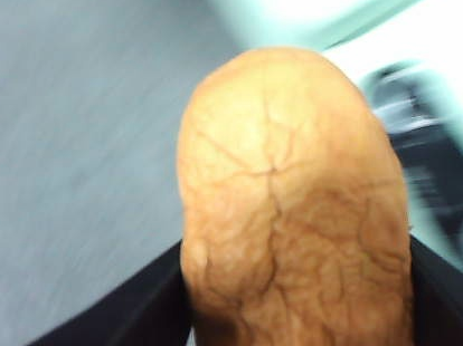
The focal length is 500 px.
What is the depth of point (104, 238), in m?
0.29
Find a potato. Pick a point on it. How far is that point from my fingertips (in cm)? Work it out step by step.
Where the fingertips would meet: at (299, 250), depth ≈ 12.3 cm
Potato: at (298, 255), depth ≈ 9.6 cm
Forward = object depth - fingertip depth = 9.6 - 12.3 = -2.7 cm
Right of the fingertips ≈ 0.0 cm
Down from the fingertips ≈ -0.6 cm
Straight-line distance = √(forward² + right² + down²) = √((-2.7)² + 0.0² + (-0.6)²) = 2.8 cm
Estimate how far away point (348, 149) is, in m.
0.10
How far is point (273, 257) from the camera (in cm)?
9.6
